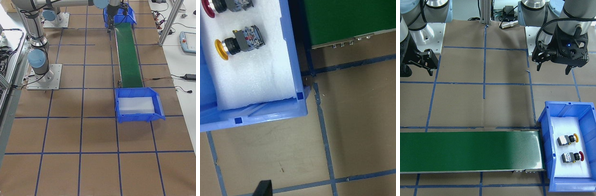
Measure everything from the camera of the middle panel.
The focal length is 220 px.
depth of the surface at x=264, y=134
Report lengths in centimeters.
48.0 cm
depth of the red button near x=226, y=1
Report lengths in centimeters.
40.0 cm
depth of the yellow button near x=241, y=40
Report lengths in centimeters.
40.7 cm
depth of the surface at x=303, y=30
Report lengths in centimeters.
39.1 cm
